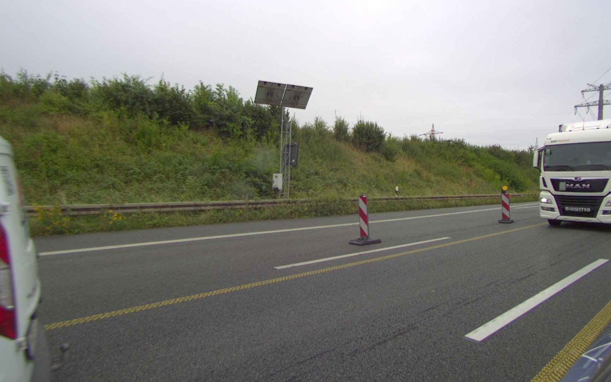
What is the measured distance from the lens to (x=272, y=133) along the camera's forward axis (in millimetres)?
25277

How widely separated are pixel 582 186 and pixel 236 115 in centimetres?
1838

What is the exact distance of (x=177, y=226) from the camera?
11.6m

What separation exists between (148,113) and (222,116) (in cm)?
478

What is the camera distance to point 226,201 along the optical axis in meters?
13.5

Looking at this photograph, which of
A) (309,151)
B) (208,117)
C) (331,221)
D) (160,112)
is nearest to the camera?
(331,221)

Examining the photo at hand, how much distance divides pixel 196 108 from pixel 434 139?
3203 cm

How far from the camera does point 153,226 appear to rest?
11.3 metres

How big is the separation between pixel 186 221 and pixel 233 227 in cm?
194

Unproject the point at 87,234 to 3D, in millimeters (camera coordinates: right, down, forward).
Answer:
(-5985, 1149, 9749)

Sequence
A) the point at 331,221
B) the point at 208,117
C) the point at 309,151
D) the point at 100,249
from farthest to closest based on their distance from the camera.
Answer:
the point at 309,151, the point at 208,117, the point at 331,221, the point at 100,249

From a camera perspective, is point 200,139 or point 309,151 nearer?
point 200,139

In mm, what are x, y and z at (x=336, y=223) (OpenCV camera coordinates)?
(1139, 1140, 12716)

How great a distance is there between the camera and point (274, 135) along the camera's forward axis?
24928mm

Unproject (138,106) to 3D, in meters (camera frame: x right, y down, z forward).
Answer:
(-9.46, -4.61, 19.81)

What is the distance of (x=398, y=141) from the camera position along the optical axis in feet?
132

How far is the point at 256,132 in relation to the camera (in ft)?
81.3

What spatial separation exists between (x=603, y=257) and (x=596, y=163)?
19.6 ft

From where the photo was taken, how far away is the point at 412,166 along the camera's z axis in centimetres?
3479

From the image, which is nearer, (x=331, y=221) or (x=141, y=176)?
(x=331, y=221)

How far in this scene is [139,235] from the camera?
961 centimetres

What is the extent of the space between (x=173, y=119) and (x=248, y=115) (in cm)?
507
